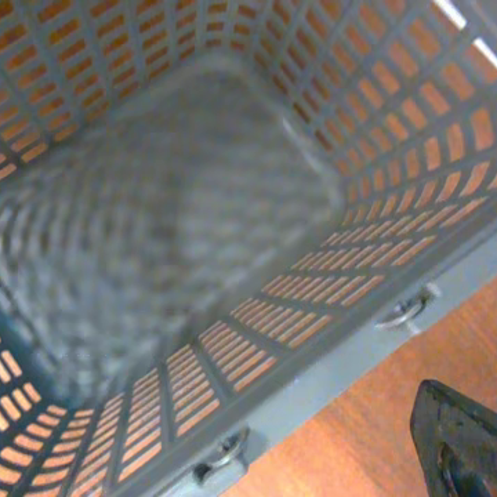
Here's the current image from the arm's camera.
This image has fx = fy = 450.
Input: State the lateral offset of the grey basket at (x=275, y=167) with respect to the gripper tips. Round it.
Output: 8 centimetres right to line up with the grey basket at (x=275, y=167).
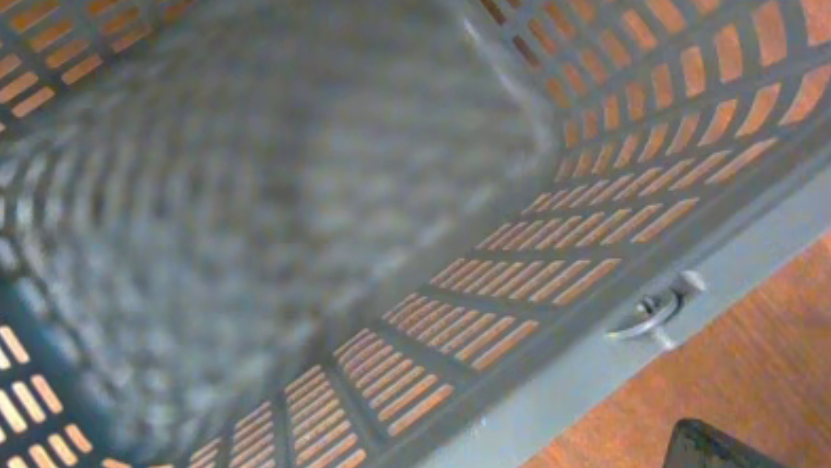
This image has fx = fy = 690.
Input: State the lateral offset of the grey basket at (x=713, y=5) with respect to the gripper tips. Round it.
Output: 17 centimetres right to line up with the grey basket at (x=713, y=5).
